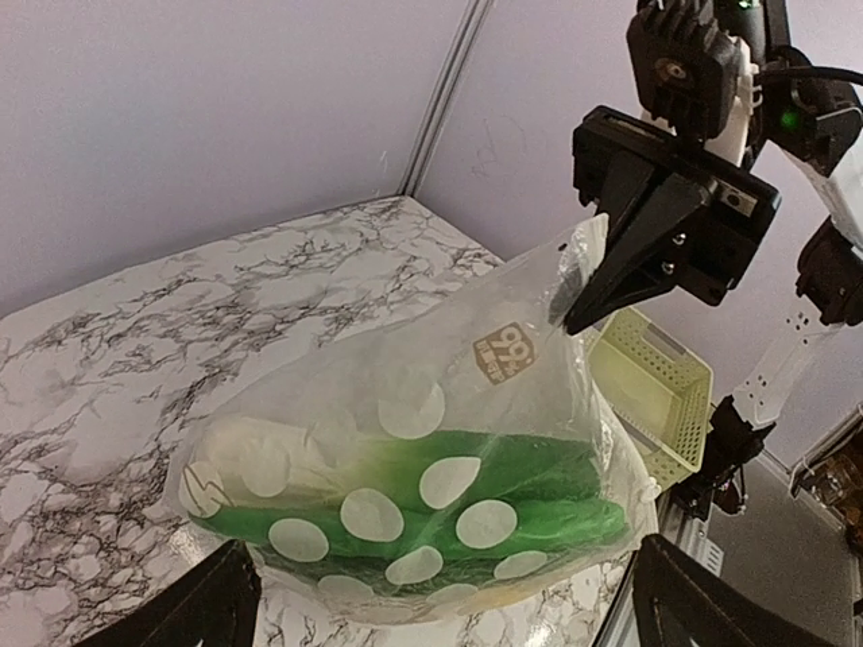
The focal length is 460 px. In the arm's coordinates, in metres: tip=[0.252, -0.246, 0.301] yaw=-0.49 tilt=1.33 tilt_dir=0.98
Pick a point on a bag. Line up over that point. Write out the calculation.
Bag: at (436, 465)
Going straight down, the gripper lands: below the image
Offset right in the image ≈ 0.014 m
Offset up in the image ≈ 0.062 m
Image right, in the arm's axes = (cos(yaw), sin(yaw)) = (cos(-0.49), sin(-0.49)) = (0.882, -0.471)
Image up, in the arm's axes = (-sin(yaw), cos(yaw)) = (0.471, 0.882)
Move = offset right × image right + offset up × image up = 0.014 × (0.882, -0.471) + 0.062 × (0.471, 0.882) = (0.042, 0.048) m
Goal = tip + move = (0.252, -0.246) + (0.042, 0.048) = (0.294, -0.198) m
Length of the move = √(0.042² + 0.048²) = 0.064 m
Lined up already (within 0.02 m)? 0.064 ≥ 0.02, so no
